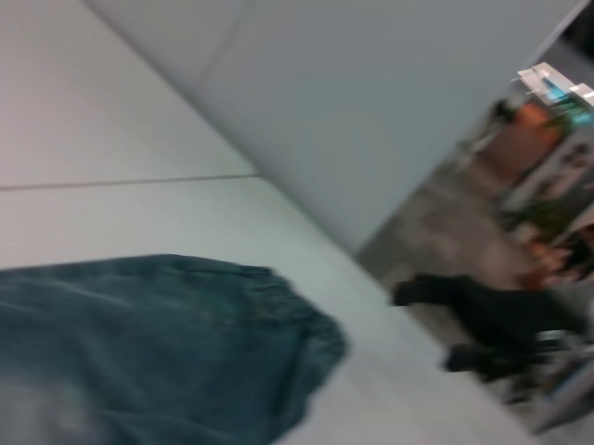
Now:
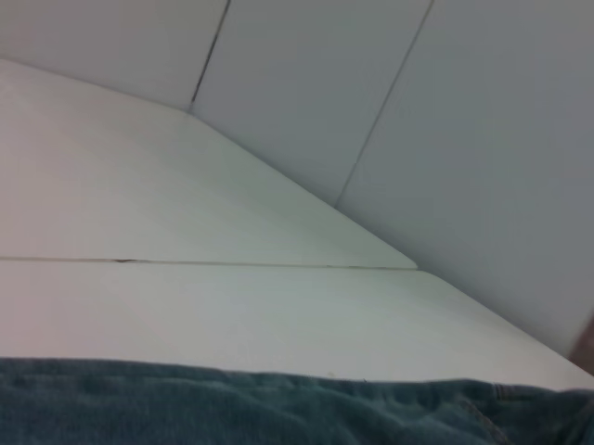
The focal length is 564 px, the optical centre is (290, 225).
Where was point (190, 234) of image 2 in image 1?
[49, 148]
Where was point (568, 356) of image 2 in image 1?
[354, 254]
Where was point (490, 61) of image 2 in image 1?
out of view
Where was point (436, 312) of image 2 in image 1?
[262, 223]
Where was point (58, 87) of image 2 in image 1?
out of view
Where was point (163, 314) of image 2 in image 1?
[36, 248]
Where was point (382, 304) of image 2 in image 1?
[220, 218]
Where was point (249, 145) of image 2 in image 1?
[97, 12]
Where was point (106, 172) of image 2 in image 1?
out of view
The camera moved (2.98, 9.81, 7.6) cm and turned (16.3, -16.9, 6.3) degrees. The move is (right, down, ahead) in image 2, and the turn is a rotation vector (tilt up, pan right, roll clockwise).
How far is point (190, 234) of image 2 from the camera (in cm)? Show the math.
Match in image 1: (49, 148)
Lens distortion: small
With the camera's turn undone = (49, 148) rotated by (-16.3, 16.9, -6.3) degrees = (230, 326)
Parallax in y = 326 - 234 = 92 px
Pixels from centre = 326 - 225 = 101 px
Depth = (focal length * move down - pixels from centre * move ahead) / parallax = (564 * 9.81 - 101 * 7.6) / 92 = (5532.84 - 767.6) / 92 = 4765.24 / 92 = 51.8 cm
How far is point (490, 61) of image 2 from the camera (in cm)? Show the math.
Match in image 1: out of view, so can't triangulate
Depth by eye ≈ 73.7 cm
